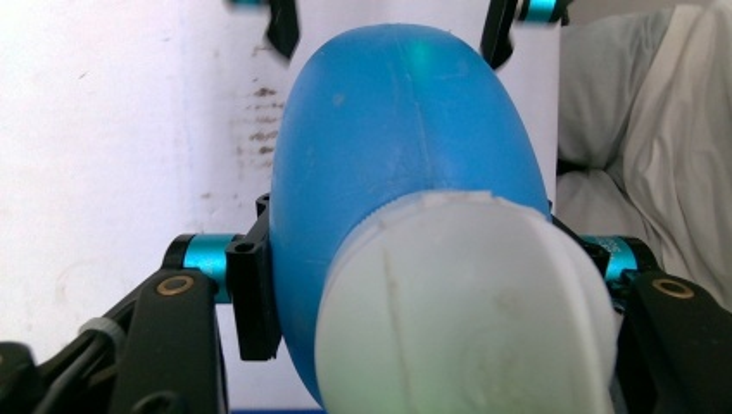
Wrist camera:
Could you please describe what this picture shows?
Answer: A blue bottle with a whitish cap sits between the black and teal fingers of a gripper, over a white surface with brown marks, with pale grey fabric off to the right.
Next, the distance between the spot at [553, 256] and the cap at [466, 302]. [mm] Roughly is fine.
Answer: 17 mm
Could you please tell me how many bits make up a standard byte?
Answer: Eight bits
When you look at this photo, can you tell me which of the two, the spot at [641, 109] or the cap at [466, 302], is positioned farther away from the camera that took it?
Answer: the spot at [641, 109]
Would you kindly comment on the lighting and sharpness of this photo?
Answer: Bright, but slightly soft and blurry
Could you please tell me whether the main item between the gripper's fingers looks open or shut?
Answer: Shut
